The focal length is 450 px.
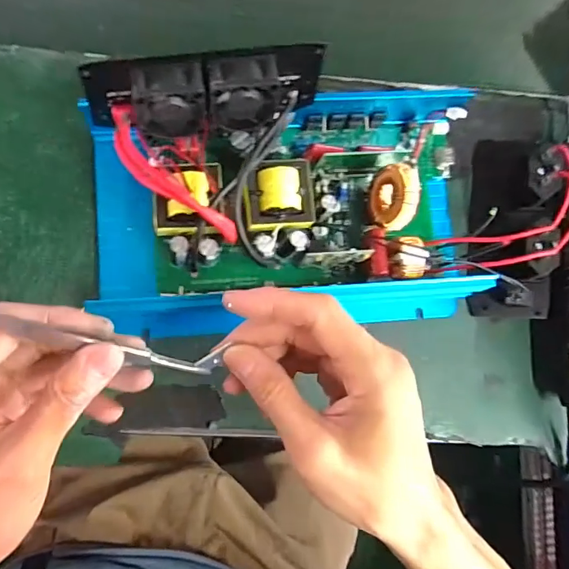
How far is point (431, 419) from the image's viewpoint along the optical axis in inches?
14.06

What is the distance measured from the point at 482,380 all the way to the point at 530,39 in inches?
11.92

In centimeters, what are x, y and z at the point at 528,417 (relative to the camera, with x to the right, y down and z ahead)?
(18.6, 10.3, 36.5)

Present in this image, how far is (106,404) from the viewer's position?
0.221 metres

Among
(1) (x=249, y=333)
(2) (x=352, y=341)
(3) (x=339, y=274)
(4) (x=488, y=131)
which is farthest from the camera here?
(4) (x=488, y=131)

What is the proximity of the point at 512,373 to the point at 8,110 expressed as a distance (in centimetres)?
43.4

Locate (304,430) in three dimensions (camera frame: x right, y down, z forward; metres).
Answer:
(0.009, 0.067, 0.207)

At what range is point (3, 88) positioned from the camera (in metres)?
0.325

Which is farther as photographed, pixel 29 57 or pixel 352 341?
pixel 29 57

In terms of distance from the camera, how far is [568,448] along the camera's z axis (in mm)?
357

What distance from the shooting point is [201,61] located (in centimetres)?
25.2

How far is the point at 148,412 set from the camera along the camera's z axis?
12.70 inches

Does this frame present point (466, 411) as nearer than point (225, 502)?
Yes

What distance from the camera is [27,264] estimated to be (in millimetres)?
310

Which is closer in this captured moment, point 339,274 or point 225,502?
point 339,274

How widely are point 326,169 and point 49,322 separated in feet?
0.730

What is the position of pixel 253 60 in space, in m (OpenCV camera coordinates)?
(-0.019, -0.128, 0.261)

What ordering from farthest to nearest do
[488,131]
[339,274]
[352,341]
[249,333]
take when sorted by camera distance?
[488,131], [339,274], [249,333], [352,341]

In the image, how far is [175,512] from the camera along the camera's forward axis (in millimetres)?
421

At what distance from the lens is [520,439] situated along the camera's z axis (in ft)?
1.183

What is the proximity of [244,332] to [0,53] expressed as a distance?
11.78 inches

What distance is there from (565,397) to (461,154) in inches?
7.96

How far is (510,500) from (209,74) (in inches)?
43.36
